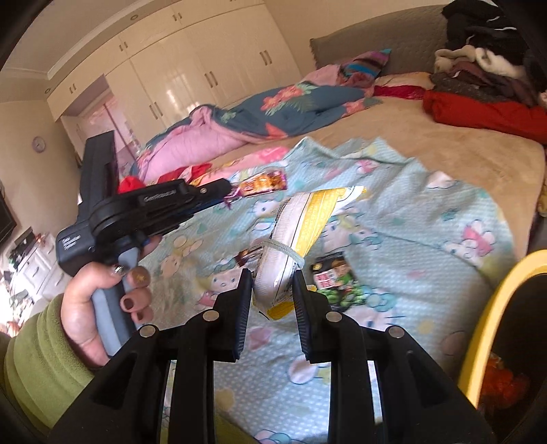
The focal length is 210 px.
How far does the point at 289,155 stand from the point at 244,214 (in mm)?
247

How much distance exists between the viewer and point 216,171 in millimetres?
585

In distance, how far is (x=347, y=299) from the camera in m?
0.200

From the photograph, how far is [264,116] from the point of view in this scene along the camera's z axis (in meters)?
0.867

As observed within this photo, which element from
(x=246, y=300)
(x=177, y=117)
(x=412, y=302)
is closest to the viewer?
(x=246, y=300)

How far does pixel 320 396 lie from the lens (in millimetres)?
138

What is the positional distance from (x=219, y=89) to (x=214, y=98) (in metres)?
0.145

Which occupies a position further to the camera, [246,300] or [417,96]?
[417,96]

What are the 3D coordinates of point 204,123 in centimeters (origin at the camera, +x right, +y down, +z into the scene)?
(-42.0, -63.1, 116.0)

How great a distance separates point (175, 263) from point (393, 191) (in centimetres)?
42.8

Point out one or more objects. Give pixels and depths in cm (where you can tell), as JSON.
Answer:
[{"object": "bed", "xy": [444, 136]}, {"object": "yellow-white packet", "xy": [301, 232], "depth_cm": 12.4}]

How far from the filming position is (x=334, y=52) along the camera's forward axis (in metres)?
1.396

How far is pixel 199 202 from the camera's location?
19.3 centimetres

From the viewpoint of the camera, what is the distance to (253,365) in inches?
7.25

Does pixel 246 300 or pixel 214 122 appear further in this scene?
pixel 214 122

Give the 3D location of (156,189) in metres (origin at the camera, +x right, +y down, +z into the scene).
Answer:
(-0.086, -0.027, 0.139)

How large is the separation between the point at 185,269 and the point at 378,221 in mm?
342

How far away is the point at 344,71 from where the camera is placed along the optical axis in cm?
117.1
